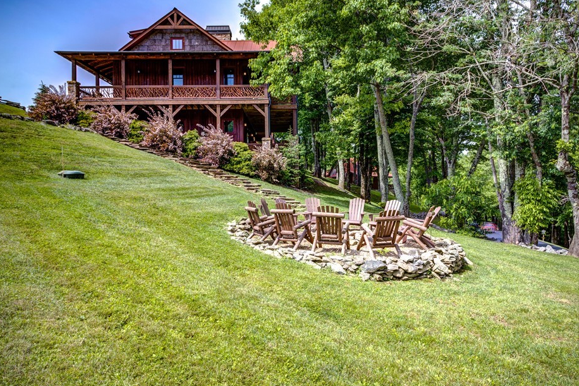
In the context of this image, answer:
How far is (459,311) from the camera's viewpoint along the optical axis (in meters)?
4.45

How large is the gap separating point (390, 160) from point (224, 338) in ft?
43.3

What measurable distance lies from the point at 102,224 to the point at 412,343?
5.62 metres

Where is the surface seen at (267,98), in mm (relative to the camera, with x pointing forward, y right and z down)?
(19063, -1324, -5830)

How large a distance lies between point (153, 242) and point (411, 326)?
4.39 m

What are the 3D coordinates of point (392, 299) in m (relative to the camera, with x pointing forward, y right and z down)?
(4.74, 1.54, 1.59)

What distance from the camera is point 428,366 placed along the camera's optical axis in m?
3.20

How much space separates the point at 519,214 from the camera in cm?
1282

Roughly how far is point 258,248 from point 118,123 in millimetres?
13804

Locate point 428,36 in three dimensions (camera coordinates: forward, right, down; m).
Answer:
(6.76, 3.09, -3.46)

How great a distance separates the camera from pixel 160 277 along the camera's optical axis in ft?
14.6

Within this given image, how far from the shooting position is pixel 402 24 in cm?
1195

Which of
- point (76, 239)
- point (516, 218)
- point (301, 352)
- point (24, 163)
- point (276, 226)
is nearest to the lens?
point (301, 352)

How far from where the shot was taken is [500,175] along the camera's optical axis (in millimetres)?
14114

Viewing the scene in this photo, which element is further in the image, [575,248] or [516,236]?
[516,236]

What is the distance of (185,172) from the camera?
13.3 metres

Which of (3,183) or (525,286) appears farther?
(3,183)

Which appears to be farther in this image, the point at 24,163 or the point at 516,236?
the point at 516,236

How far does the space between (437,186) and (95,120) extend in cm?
1789

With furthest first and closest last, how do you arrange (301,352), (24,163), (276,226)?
(24,163), (276,226), (301,352)

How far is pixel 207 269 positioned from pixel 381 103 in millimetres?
12213

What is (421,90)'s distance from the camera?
48.9 feet

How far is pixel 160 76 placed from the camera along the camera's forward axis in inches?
820
